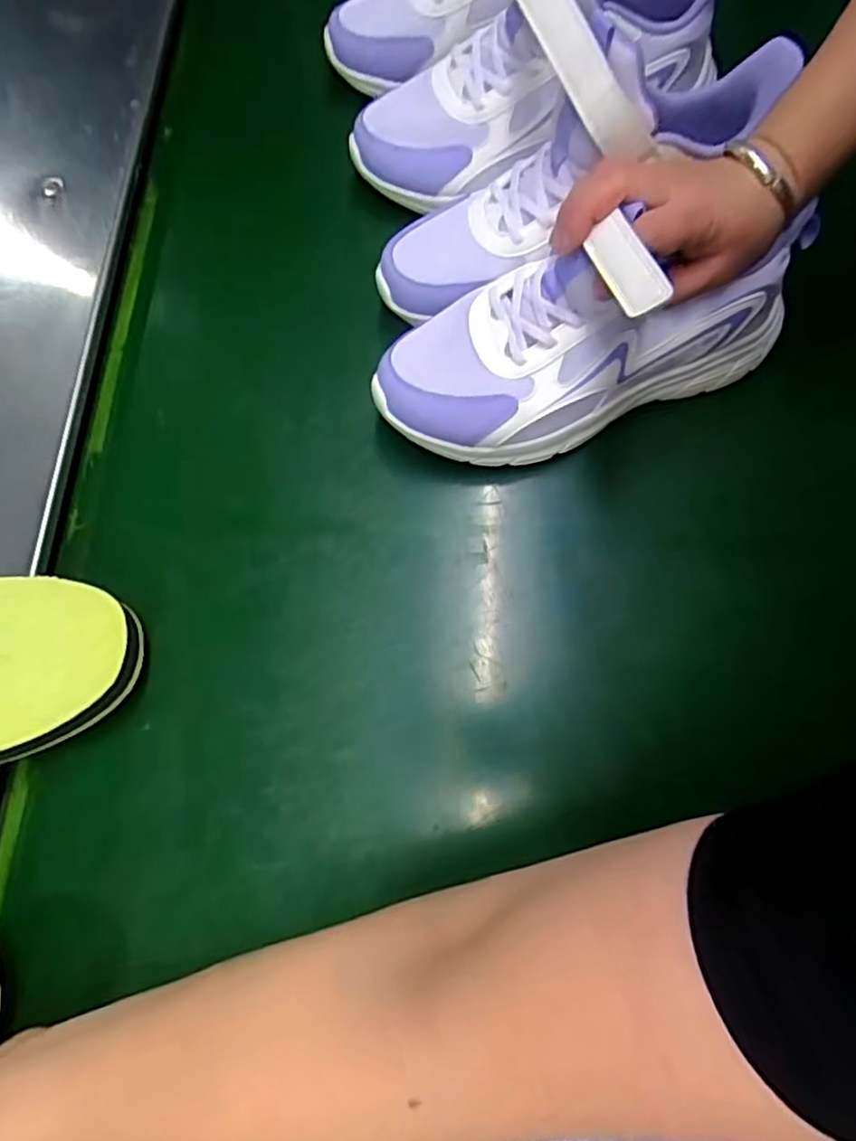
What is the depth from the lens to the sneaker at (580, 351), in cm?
42.0
